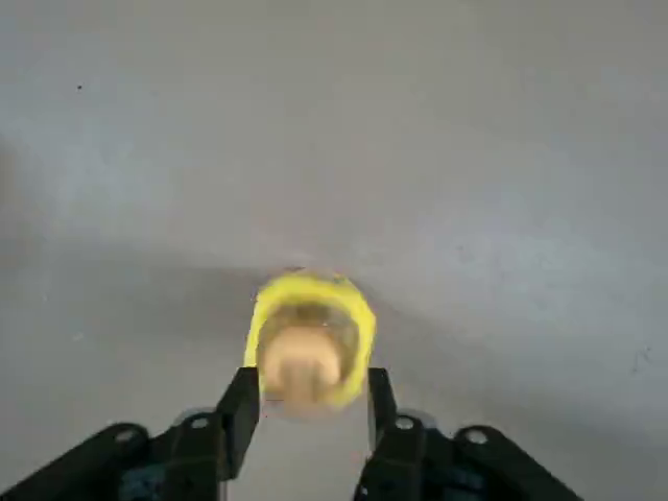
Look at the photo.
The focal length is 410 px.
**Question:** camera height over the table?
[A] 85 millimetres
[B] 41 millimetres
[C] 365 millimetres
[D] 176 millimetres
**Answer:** C

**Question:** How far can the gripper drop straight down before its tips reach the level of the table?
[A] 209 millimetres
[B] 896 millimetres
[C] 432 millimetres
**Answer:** A

